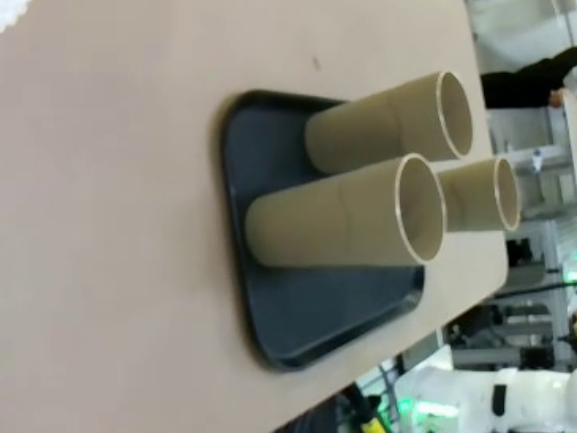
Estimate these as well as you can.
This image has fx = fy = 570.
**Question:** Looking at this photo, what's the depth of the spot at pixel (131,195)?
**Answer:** Approximately 0.421 m.

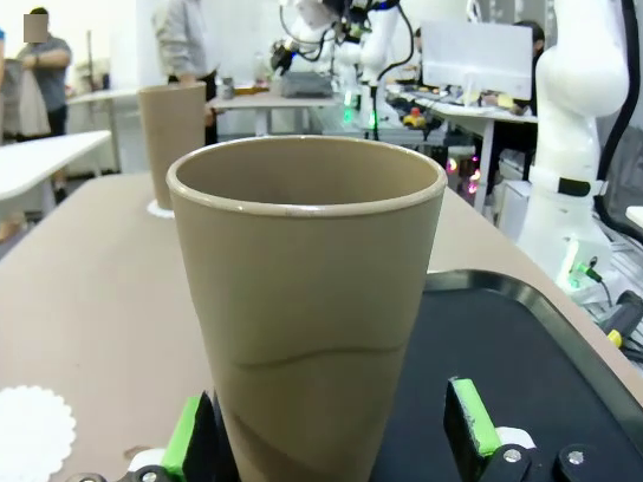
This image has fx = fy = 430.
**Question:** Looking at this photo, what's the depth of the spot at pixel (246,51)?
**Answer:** Approximately 4.556 m.

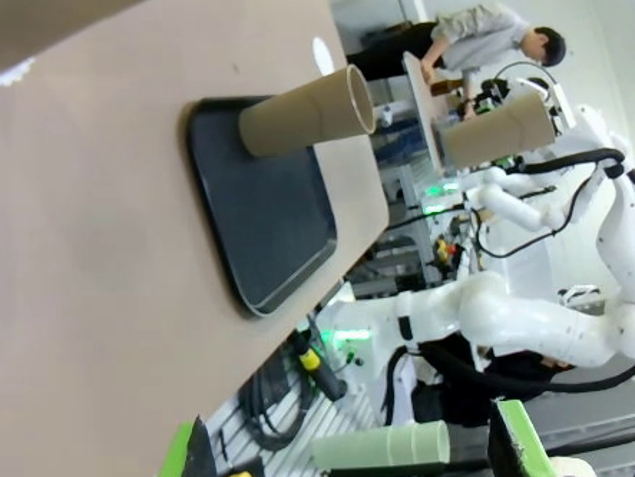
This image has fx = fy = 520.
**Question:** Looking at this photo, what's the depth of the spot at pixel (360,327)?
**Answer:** Approximately 1.107 m.

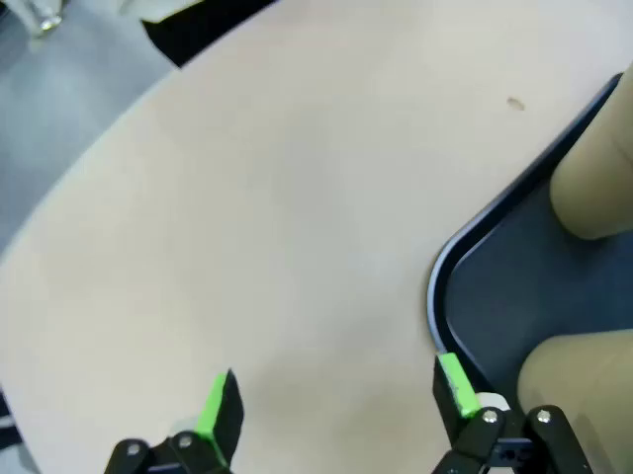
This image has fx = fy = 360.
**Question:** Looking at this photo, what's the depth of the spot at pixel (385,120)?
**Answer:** Approximately 0.264 m.

